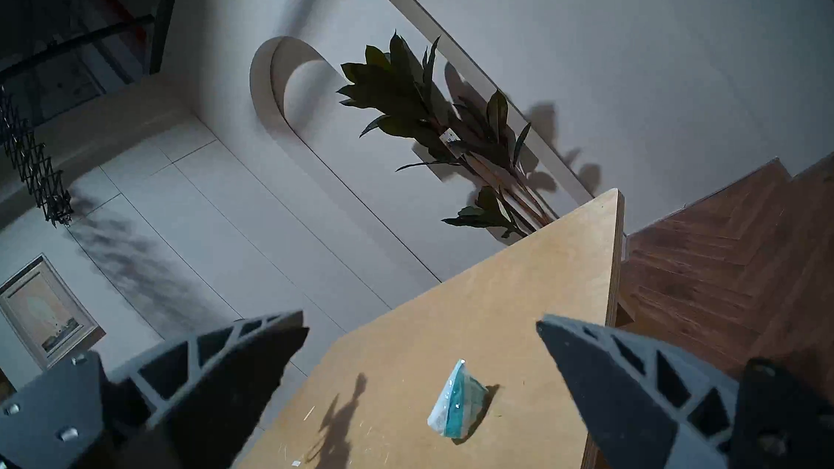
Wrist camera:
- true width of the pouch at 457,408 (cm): 5.4
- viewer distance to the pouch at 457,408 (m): 0.393
